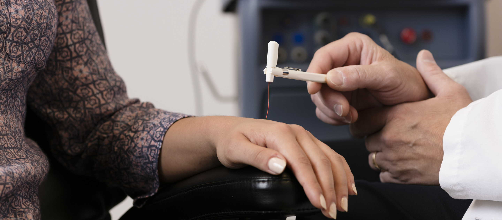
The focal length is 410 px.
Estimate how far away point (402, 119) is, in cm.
48.5
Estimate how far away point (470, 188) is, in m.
0.36
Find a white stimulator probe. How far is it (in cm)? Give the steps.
Position in the image: (286, 69)
Endpoints: (266, 59), (325, 82)
Apparent span = sqrt((325 - 266)^2 + (82 - 59)^2) = 63 px
True span: about 6.0 cm
Depth = focal length * true span / apparent span = 410 * 6.0 / 63 = 39.0 cm
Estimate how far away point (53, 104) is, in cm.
45.6
